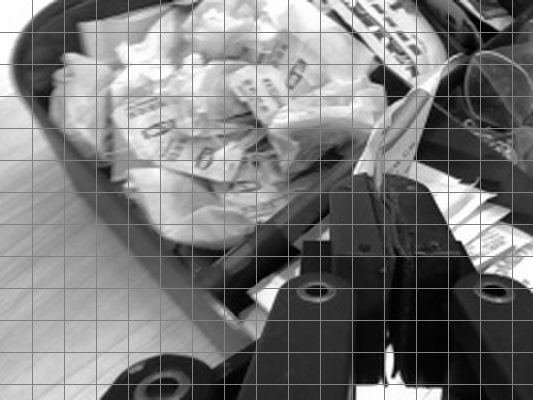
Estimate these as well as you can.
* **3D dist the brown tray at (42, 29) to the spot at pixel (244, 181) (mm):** 99
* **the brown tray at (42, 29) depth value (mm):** 201
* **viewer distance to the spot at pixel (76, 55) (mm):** 213
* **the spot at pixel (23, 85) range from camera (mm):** 184
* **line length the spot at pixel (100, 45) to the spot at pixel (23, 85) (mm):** 48
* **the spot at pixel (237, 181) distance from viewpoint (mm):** 199
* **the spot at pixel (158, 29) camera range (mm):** 228
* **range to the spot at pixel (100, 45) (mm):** 222
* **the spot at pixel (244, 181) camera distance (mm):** 201
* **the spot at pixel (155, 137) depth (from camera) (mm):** 205
